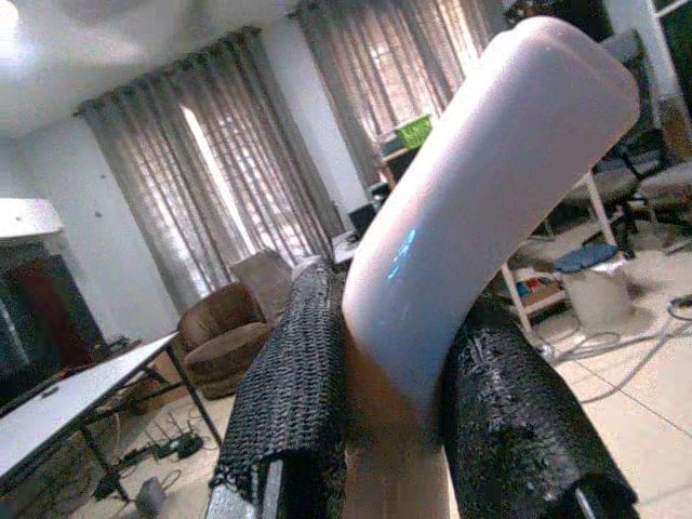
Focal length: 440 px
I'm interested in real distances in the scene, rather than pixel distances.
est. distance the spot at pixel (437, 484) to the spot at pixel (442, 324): 3.3 centimeters
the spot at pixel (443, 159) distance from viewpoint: 6.9 centimeters
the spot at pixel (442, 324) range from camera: 7.0 centimeters
